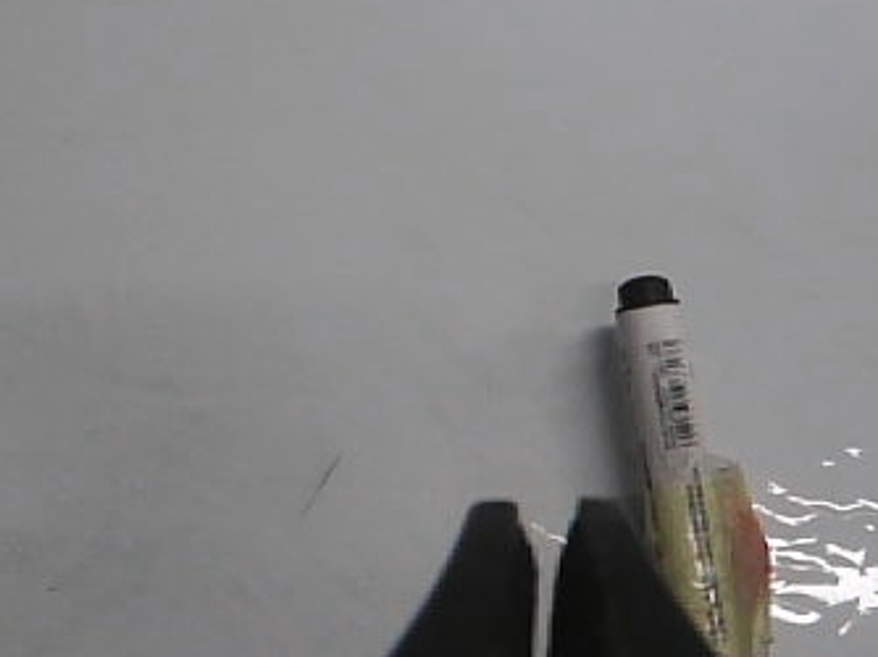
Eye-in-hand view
State whether the marker at 700,516 appears left or right of the gripper. -> right
Would you need to slide right to line up with the black cap at 647,290? -> yep
